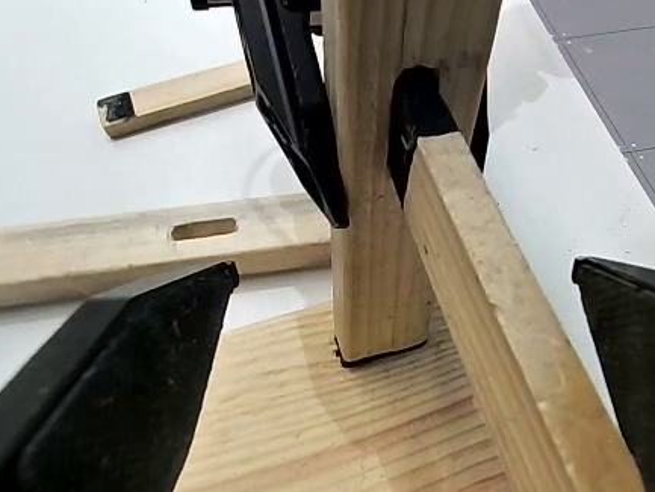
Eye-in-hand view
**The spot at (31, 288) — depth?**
Roughly 21.2 cm from the viewpoint.

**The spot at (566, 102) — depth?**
Roughly 27.6 cm from the viewpoint.

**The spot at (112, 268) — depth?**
Roughly 21.0 cm from the viewpoint.

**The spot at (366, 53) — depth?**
Roughly 10.3 cm from the viewpoint.

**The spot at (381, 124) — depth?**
Roughly 11.5 cm from the viewpoint.

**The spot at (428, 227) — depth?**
Roughly 9.9 cm from the viewpoint.

